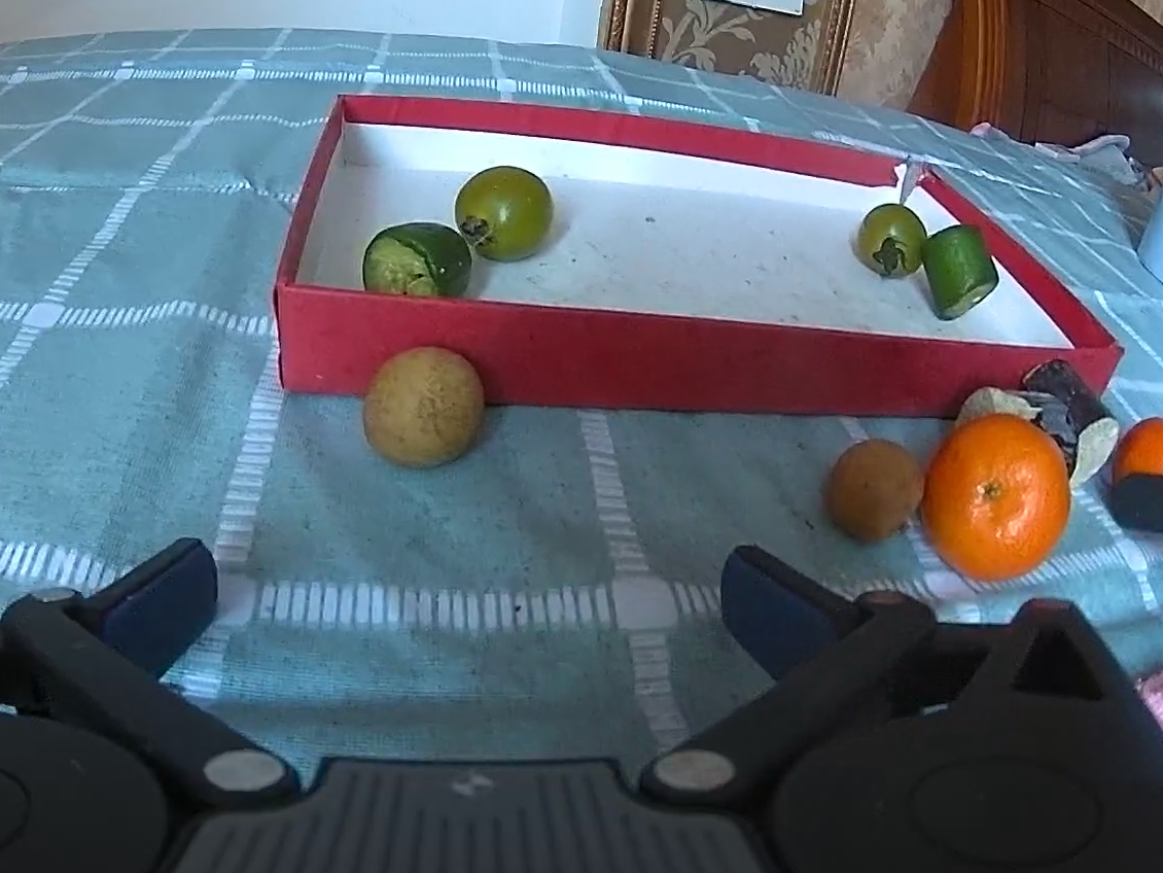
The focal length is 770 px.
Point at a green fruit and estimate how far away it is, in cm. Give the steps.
Position in the image: (504, 207)
Endpoints: (455, 213), (552, 213)
Size in pixels = 552 − 455 = 97 px
Actual size ≈ 3.4 cm
Distance from the camera = focal length × actual size / size in pixels = 770 × 3.4 / 97 = 27.0 cm
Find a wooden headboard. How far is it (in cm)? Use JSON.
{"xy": [1043, 54], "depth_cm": 99.2}
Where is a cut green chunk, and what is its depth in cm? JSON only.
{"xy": [962, 277], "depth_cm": 26.9}
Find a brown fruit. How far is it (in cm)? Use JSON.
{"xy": [877, 482], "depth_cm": 17.2}
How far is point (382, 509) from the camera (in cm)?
17.5
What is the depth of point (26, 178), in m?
0.32
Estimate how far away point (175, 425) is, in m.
0.19
